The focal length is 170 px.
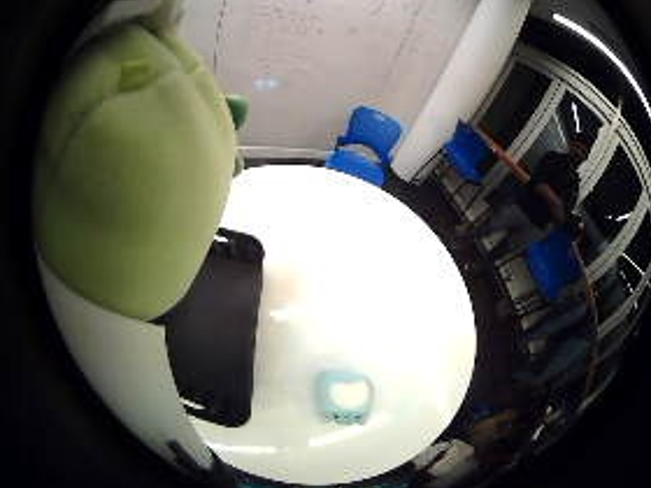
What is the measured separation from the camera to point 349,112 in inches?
55.49

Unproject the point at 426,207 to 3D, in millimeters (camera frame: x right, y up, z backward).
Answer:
(1317, 423, -1994)

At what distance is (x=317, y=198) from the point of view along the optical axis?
23.45 inches

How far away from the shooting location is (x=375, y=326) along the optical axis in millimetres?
433

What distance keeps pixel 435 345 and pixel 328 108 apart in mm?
1868

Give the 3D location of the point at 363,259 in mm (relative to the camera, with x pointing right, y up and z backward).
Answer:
(114, -48, -523)

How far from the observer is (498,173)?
155.4 cm

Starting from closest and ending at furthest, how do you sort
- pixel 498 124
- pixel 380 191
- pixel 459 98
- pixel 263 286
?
pixel 263 286 → pixel 380 191 → pixel 459 98 → pixel 498 124

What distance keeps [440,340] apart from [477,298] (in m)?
1.632

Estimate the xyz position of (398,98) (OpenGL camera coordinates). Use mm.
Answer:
(758, 1510, -1301)

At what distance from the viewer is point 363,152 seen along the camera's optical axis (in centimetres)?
181.8

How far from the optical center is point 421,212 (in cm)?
192.9

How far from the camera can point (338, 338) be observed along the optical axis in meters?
0.405

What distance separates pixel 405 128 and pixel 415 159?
1.340 feet

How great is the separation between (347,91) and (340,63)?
0.932ft

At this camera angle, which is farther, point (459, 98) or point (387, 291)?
point (459, 98)

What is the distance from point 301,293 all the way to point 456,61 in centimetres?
237.1

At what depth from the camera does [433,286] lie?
0.523 metres

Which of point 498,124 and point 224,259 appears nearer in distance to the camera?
point 224,259

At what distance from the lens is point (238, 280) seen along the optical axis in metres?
0.416

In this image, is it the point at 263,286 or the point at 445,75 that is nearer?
the point at 263,286

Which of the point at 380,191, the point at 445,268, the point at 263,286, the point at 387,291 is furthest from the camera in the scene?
the point at 380,191

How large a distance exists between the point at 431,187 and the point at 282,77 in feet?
8.229
